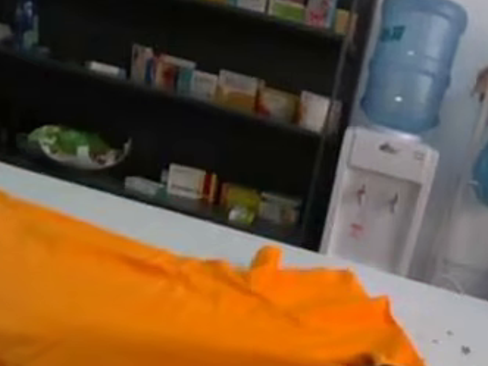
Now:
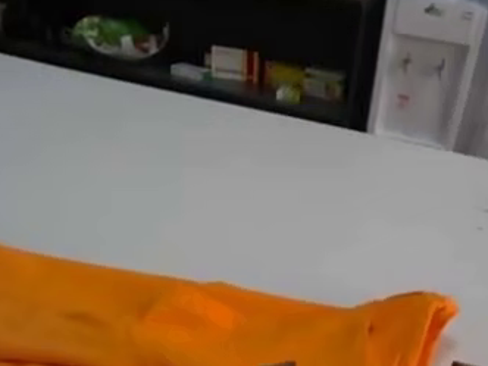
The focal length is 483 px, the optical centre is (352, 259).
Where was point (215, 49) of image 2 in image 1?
[173, 167]
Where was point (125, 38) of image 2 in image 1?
[82, 149]
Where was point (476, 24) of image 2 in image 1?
[428, 164]
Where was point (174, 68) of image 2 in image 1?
[128, 180]
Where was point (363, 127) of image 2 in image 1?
[316, 250]
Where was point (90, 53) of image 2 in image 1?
[43, 159]
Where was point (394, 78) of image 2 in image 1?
[348, 207]
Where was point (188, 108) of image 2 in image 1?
[108, 206]
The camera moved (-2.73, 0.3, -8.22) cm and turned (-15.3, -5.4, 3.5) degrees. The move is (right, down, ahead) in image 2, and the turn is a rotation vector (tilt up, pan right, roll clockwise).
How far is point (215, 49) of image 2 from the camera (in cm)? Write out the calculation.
Same point in image 1: (173, 167)
Lens distortion: small
Corrected for the turn = (173, 167) rotated by (15.3, 5.4, -3.5) degrees = (201, 39)
Disparity in x = 201 − 215 = -14 px
Pixels from centre = 201 − 352 = -151 px
Depth = (focal length × move right − pixels from centre × move ahead) / disparity = (483 × (-2.73) − (-151) × (-8.22)) / (-14) = (-1318.59 − 1241.22) / (-14) = -2559.81 / (-14) = 182.8 cm
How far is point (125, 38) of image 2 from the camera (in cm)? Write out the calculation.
Same point in image 1: (82, 149)
Lens distortion: small
Corrected for the turn = (82, 149) rotated by (15.3, 5.4, -3.5) degrees = (106, 28)
Disparity in x = 106 − 125 = -19 px
Pixels from centre = 106 − 352 = -246 px
Depth = (focal length × move right − pixels from centre × move ahead) / disparity = (483 × (-2.73) − (-246) × (-8.22)) / (-19) = (-1318.59 − 2022.12) / (-19) = -3340.71 / (-19) = 175.8 cm
